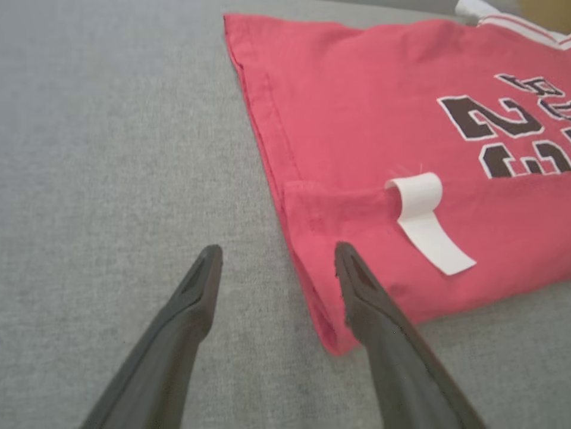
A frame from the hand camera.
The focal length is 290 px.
| depth to the jersey @ x=372, y=120 (cm) | 20.0 |
| point x=361, y=313 or point x=462, y=289 in front | point x=361, y=313 |
| distance camera to point x=546, y=365 (cm) | 14.1 |
| point x=346, y=358 distance to camera (cm) | 12.5 |
| point x=146, y=138 z-depth (cm) | 16.7 |
| point x=361, y=197 camera distance (cm) | 14.9 |
